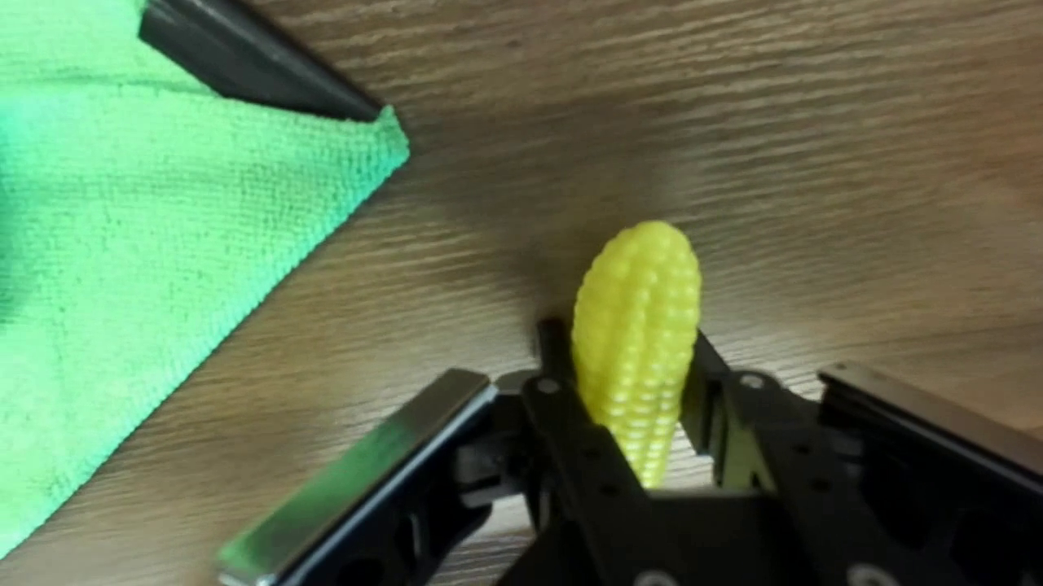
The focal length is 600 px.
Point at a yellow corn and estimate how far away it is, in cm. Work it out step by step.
Position in the image: (635, 320)
Edge pixels: (572, 337), (690, 362)
Apparent size = sqrt((690 - 572)**2 + (362 - 337)**2) = 121 px
Actual size ~ 2.9 cm
Depth = focal length * actual size / apparent size = 600 * 2.9 / 121 = 14.4 cm
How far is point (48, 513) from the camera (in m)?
0.196
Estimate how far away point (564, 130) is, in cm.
15.0
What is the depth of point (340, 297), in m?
0.167
